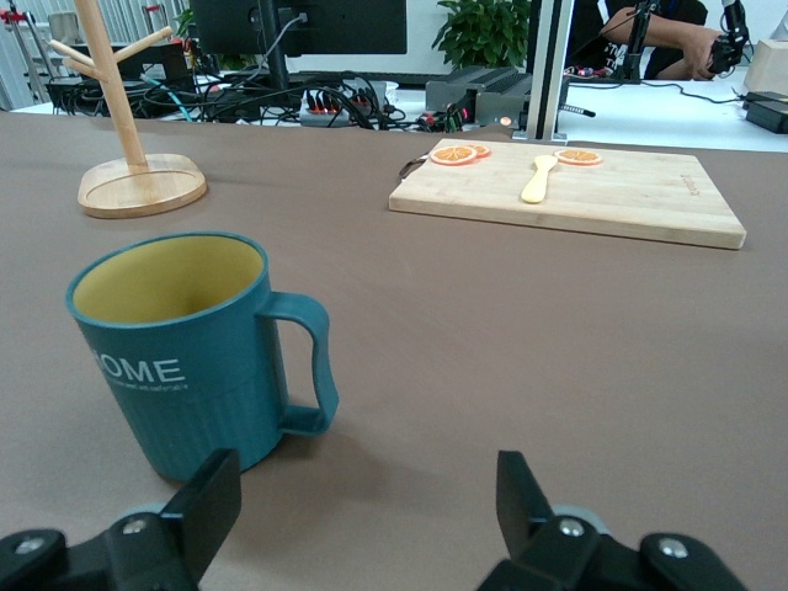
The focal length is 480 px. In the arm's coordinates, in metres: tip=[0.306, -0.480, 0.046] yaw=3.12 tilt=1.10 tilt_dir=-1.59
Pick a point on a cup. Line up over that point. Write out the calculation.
Cup: at (201, 399)
Where the gripper would land: (375, 567)
Gap right in the picture: about -0.073 m
Gap up in the picture: about 0.041 m
Picture right, in the arm's axes = (cos(yaw), sin(yaw)) = (cos(3.12), sin(3.12)) = (-1.000, 0.022)
Picture up, in the arm's axes = (-sin(yaw), cos(yaw)) = (-0.022, -1.000)
Move = gap right * picture right + gap up * picture up = -0.073 * (-1.000, 0.022) + 0.041 * (-0.022, -1.000) = (0.072, -0.043) m
New position = tip + move = (0.306, -0.480) + (0.072, -0.043) = (0.378, -0.523) m
Distance to move = sqrt(0.072^2 + (-0.043)^2) = 0.084 m
Lined up already (within 0.02 m)? 0.084 >= 0.02, so no
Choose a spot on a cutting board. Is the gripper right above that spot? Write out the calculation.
Cutting board: at (647, 196)
Where the gripper would land: (375, 567)
Gap right in the picture: about 0.265 m
Gap up in the picture: about 0.360 m
Picture right, in the arm's axes = (cos(yaw), sin(yaw)) = (cos(3.12), sin(3.12)) = (-1.000, 0.022)
Picture up, in the arm's axes = (-sin(yaw), cos(yaw)) = (-0.022, -1.000)
Move = gap right * picture right + gap up * picture up = 0.265 * (-1.000, 0.022) + 0.360 * (-0.022, -1.000) = (-0.273, -0.354) m
New position = tip + move = (0.306, -0.480) + (-0.273, -0.354) = (0.033, -0.834) m
Distance to move = sqrt((-0.273)^2 + (-0.354)^2) = 0.447 m
Lined up (within 0.02 m)? 0.447 >= 0.02, so no
